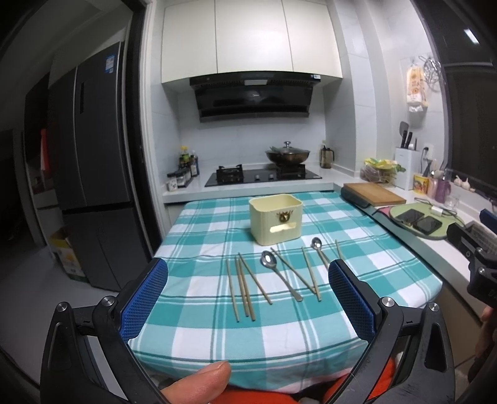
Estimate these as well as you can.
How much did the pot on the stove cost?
The photo can't show what the pot cost.
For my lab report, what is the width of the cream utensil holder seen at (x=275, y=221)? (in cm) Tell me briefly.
Close to 17.5cm.
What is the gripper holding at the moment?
Nothing
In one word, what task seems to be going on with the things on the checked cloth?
Tidying
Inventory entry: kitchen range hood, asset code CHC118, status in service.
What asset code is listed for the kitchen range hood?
The asset code listed for the range hood is CHC118.
